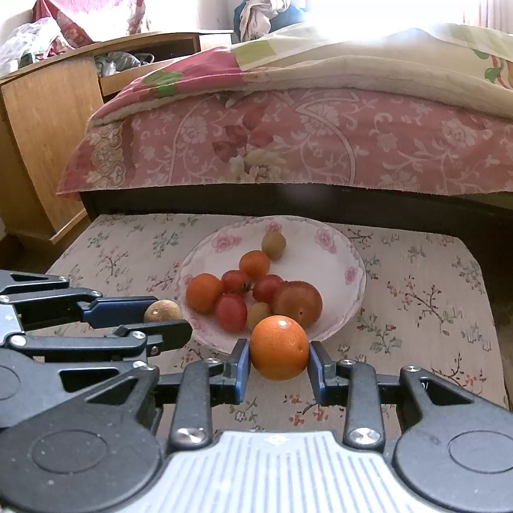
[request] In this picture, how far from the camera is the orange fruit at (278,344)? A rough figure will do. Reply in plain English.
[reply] Relative to the camera, the orange fruit at (278,344) sits at a depth of 5 inches.
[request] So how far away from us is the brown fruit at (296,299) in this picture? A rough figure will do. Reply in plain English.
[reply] From where the picture was taken, the brown fruit at (296,299) is about 9 inches away.
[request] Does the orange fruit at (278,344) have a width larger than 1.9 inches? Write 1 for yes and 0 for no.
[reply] 0
